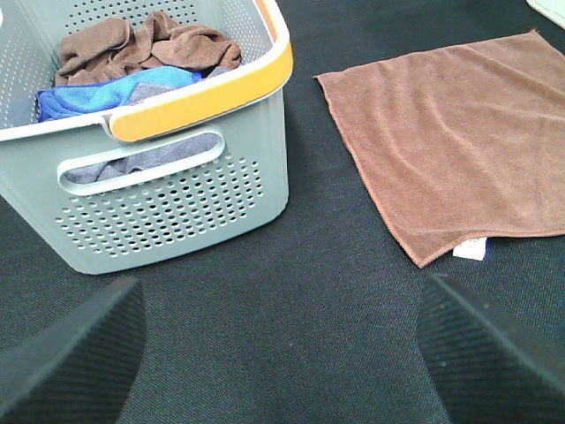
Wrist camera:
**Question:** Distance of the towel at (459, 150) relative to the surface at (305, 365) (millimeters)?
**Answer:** 298 millimeters

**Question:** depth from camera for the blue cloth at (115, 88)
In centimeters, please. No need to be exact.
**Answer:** 50 centimeters

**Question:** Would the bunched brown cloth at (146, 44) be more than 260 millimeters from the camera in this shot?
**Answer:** Yes

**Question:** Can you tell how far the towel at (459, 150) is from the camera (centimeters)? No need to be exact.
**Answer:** 50 centimeters

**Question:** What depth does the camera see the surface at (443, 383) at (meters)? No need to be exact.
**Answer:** 0.11 meters

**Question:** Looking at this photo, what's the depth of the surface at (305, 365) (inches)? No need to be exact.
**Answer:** 14 inches

